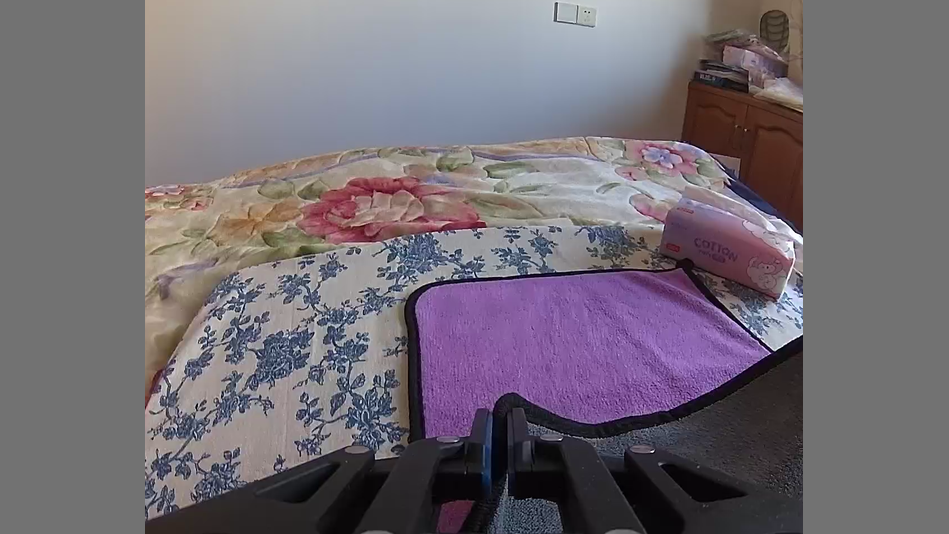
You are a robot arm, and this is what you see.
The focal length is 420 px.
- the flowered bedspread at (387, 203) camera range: 622 millimetres
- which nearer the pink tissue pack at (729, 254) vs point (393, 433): point (393, 433)
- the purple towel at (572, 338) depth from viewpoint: 299 millimetres
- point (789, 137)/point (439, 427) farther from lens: point (789, 137)
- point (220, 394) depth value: 246 millimetres
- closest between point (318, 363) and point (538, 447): point (538, 447)
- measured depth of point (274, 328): 317 millimetres
